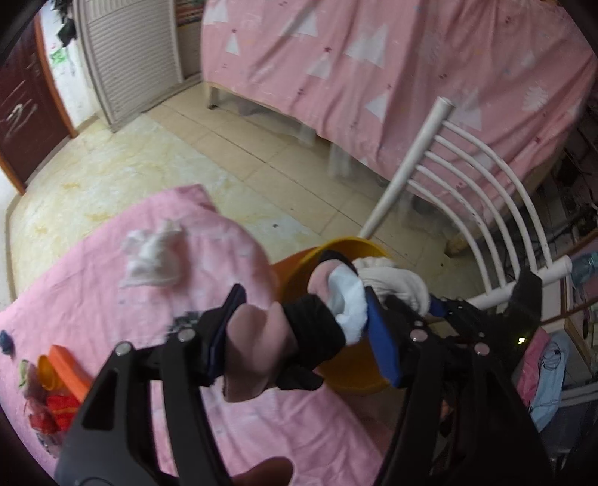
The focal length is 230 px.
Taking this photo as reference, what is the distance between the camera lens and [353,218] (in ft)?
3.847

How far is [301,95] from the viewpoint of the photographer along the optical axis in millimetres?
1016

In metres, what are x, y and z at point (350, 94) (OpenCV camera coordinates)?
(0.219, -0.647, 0.891)

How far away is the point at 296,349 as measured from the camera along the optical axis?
0.308ft

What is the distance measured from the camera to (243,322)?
0.087 meters

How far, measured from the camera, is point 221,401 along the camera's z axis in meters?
0.143

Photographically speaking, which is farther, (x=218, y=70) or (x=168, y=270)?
(x=218, y=70)

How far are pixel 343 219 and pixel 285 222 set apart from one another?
0.298m

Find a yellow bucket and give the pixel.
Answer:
[299,262]

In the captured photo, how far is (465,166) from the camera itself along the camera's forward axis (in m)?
0.802

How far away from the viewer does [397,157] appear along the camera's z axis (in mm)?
959

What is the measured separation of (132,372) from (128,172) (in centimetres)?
157.1

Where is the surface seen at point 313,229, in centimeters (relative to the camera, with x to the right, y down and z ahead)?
(5.4, -3.3, 111.6)

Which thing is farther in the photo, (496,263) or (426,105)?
(426,105)

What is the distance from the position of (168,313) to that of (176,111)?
73.85 inches

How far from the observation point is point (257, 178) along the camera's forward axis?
121.3cm

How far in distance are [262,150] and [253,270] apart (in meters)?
1.255

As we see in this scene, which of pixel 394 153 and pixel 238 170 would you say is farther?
pixel 238 170
